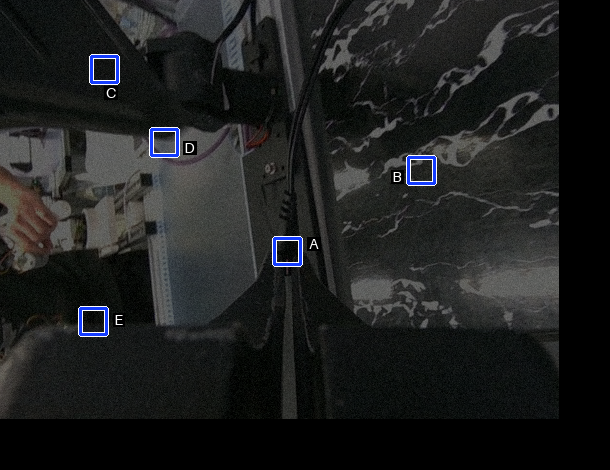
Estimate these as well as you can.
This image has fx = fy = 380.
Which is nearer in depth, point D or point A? point A
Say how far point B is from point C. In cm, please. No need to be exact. 25
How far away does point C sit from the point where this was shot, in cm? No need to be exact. 12
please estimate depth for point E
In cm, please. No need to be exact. 104
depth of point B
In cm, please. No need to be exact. 31
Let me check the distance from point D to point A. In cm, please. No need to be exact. 69
